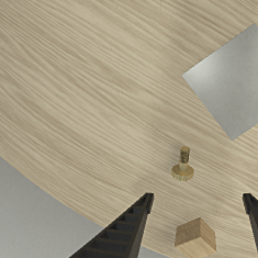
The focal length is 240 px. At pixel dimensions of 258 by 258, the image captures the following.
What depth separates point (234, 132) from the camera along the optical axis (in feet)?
0.91

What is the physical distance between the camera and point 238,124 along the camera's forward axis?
272 millimetres

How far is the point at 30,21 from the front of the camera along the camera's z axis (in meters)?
0.30

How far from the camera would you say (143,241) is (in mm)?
401

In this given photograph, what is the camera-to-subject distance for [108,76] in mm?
298

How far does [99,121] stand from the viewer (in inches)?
12.84

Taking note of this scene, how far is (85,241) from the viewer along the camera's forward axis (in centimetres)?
68.9

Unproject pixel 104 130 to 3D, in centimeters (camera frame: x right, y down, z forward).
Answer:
(-3.3, 0.2, 32.9)

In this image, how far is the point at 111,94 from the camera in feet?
1.00

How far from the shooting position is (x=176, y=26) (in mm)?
251
